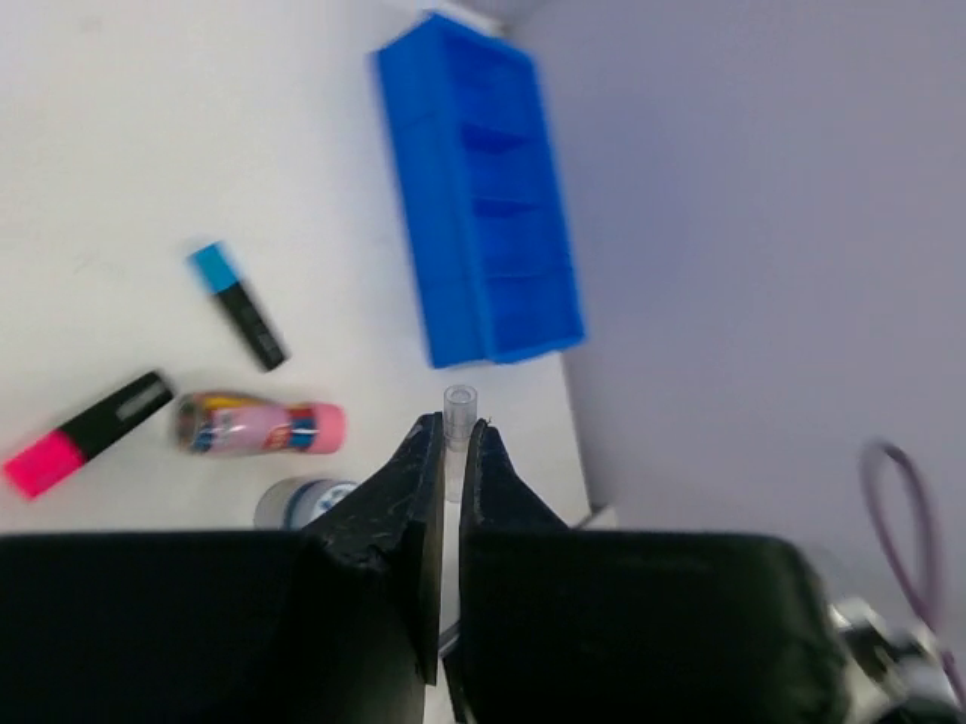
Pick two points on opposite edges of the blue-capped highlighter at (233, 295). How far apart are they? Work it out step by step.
True span ≈ 10.2 cm
Opposite edges: (204, 250), (278, 365)
Span in pixels = √((278 - 204)² + (365 - 250)²) = 137 px
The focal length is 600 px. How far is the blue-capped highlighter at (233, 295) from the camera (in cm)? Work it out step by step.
Depth = focal length · true span / span in pixels = 600 · 10.2 / 137 = 44.7 cm
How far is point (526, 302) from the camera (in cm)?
75.3
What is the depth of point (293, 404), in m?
0.455
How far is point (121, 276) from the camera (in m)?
0.399
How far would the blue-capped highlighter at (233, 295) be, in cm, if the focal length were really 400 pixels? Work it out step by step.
Depth = focal length · true span / span in pixels = 400 · 10.2 / 137 = 29.8 cm
